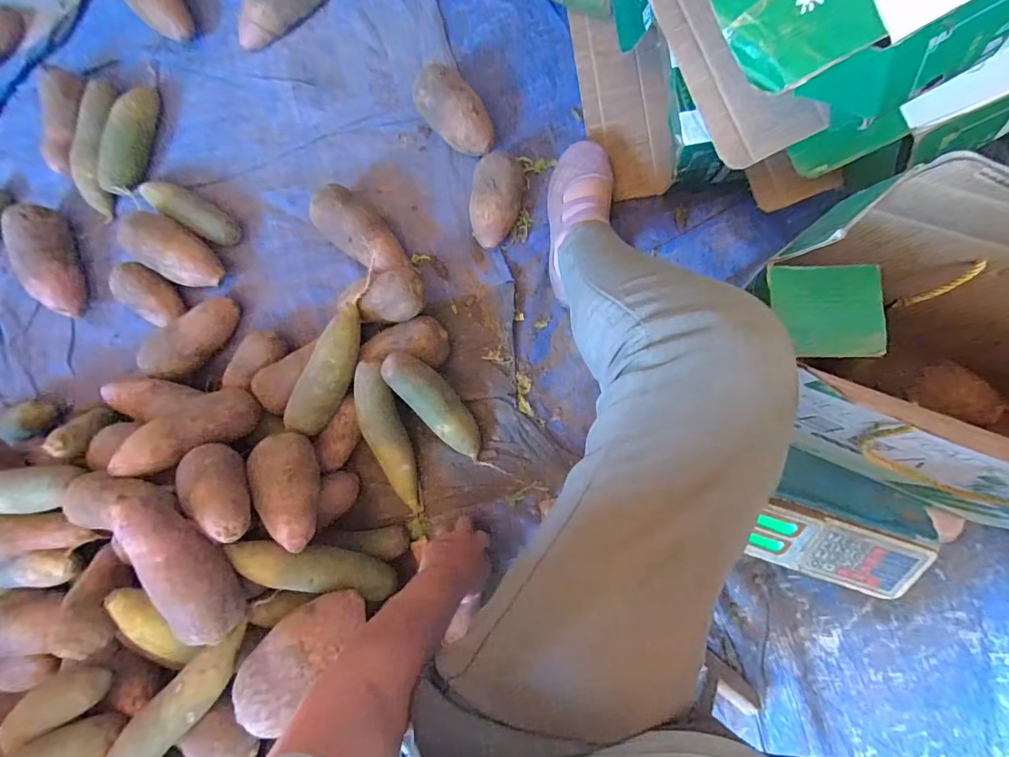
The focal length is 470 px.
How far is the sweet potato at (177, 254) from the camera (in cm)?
70.5
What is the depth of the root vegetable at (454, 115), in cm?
69.7
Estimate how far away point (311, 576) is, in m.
0.557
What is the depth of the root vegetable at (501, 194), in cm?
67.8
